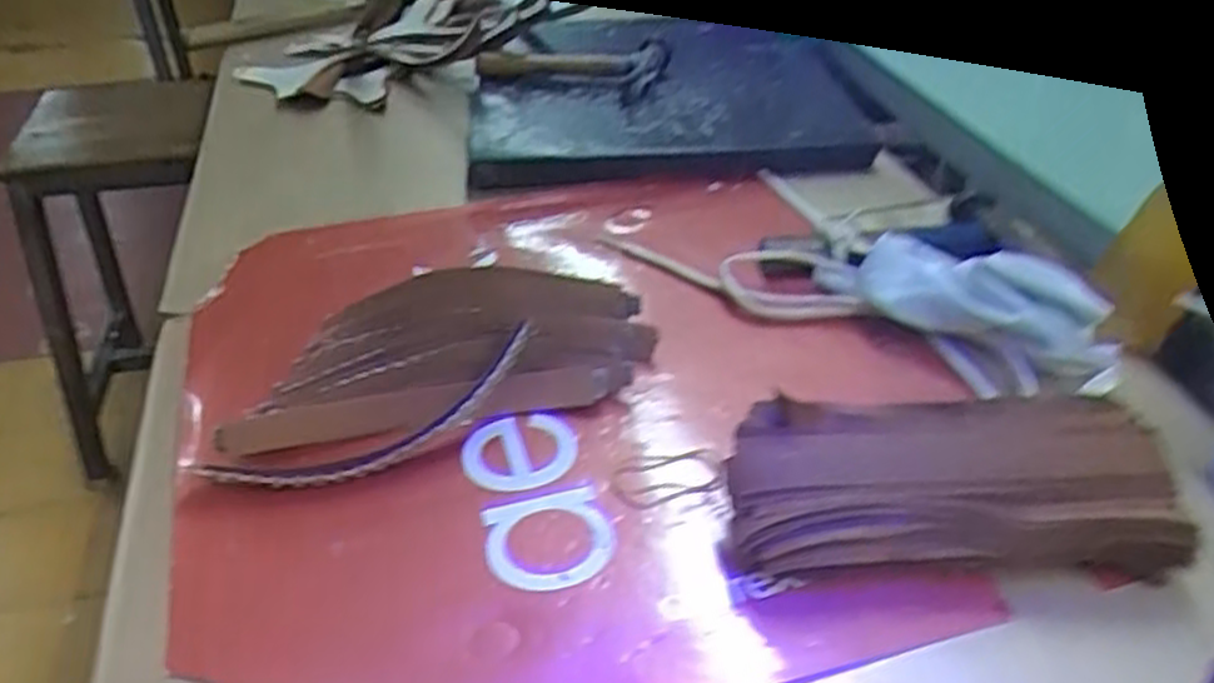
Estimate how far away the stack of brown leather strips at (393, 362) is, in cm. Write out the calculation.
Edge pixels: (187, 469), (649, 326)
Real span ≈ 25.5 cm
Apparent span = √((649 - 187)² + (469 - 326)²) = 484 px
Focal length ≈ 930 px
Depth = focal length · real span / apparent span = 930 · 25.5 / 484 = 49.0 cm
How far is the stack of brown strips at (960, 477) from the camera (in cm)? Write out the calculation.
Edge pixels: (727, 486), (1177, 489)
Real span ≈ 19.4 cm
Apparent span = √((1177 - 727)² + (489 - 486)²) = 450 px
Depth = focal length · real span / apparent span = 930 · 19.4 / 450 = 40.1 cm
